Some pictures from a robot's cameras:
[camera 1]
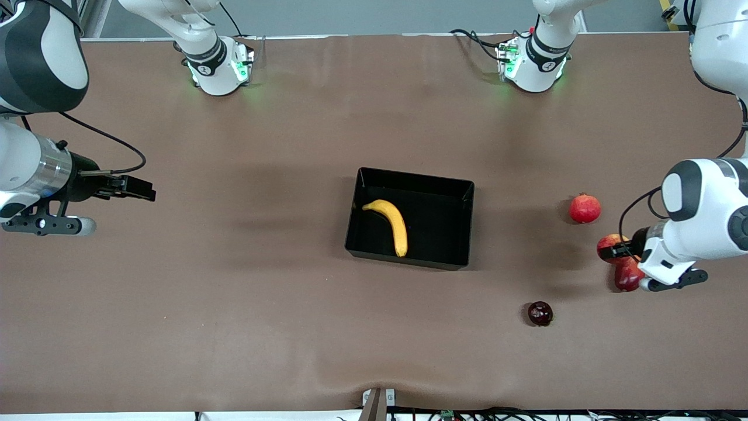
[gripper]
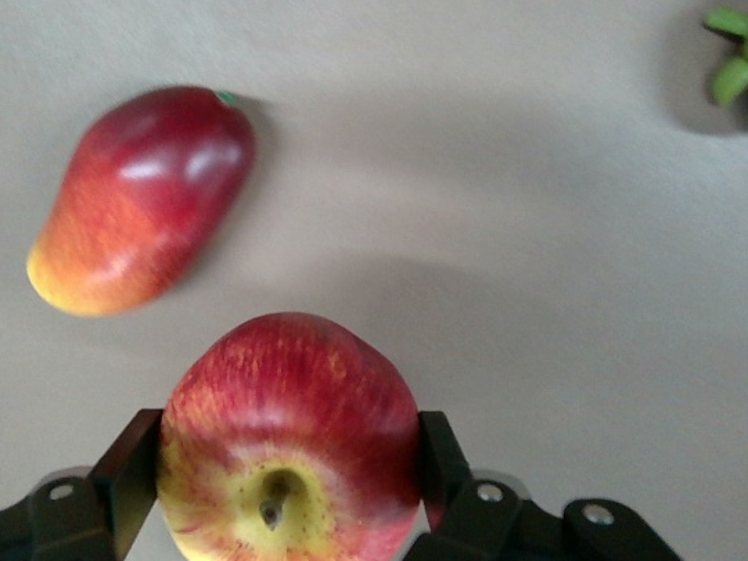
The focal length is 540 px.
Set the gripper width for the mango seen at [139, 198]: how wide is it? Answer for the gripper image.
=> approx. 0.063 m
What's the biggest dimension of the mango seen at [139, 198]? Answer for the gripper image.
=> approx. 0.115 m
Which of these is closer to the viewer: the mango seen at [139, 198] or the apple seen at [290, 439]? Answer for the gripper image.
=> the apple
